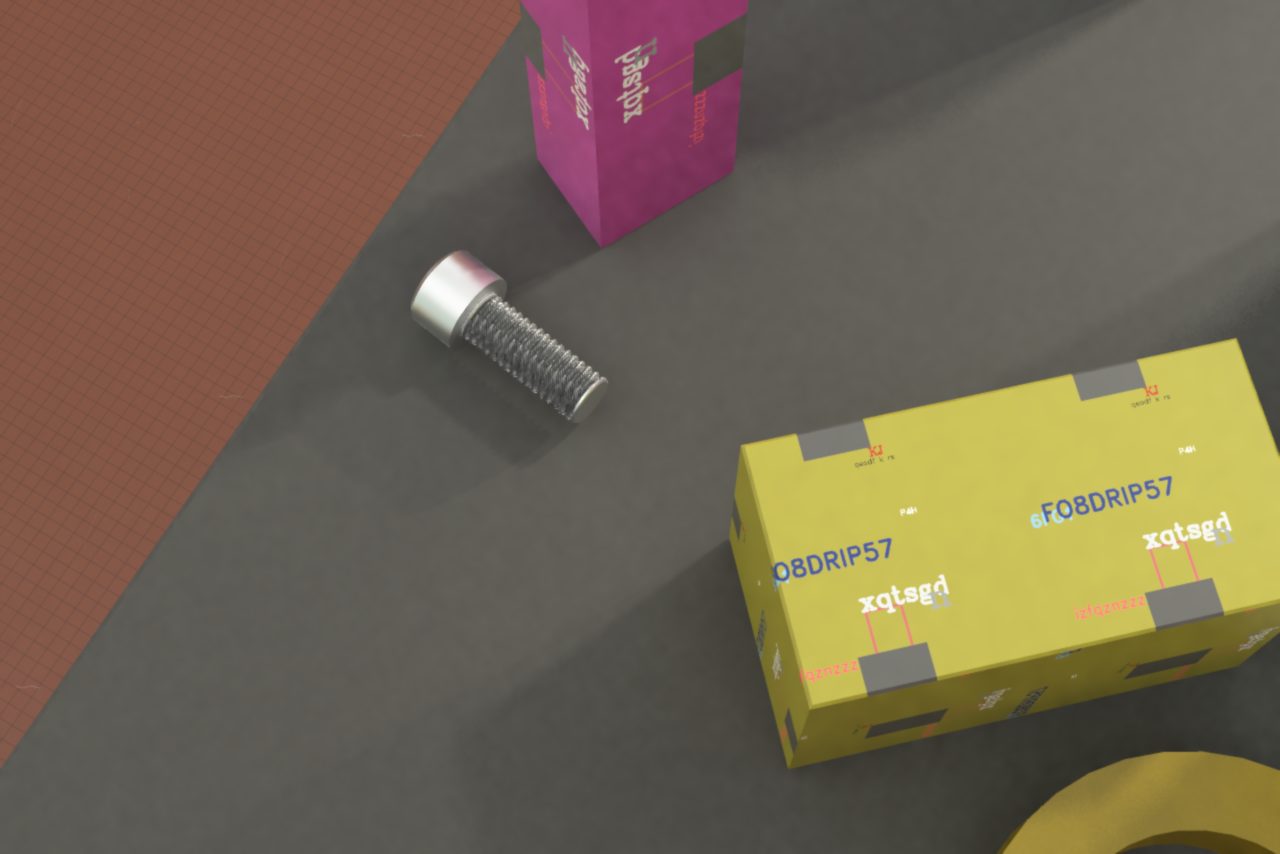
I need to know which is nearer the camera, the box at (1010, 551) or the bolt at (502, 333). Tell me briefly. The box is the nearer one.
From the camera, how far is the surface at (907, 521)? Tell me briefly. Somewhere near 45.4 centimetres.
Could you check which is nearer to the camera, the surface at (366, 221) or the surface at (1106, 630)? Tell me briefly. the surface at (1106, 630)
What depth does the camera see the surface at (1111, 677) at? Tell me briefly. The depth is 49.0 centimetres.
